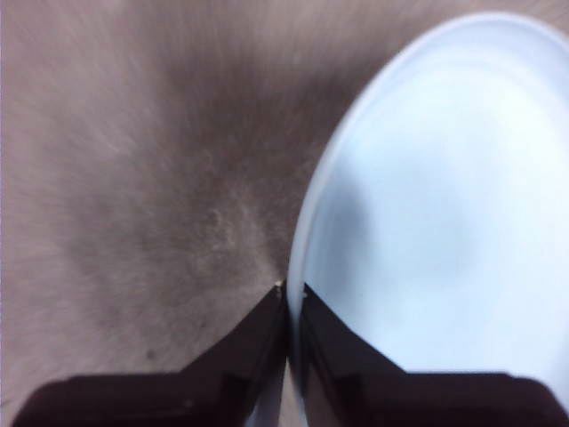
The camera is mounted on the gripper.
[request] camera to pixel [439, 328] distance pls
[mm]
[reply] approx. 181 millimetres
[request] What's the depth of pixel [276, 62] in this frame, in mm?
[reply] approx. 238 millimetres
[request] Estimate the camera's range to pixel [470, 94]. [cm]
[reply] approx. 17.3 centimetres
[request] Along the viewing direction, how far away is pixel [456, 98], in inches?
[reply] approx. 6.7 inches
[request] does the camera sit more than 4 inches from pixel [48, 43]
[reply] yes
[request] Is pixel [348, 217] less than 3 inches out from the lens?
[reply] no
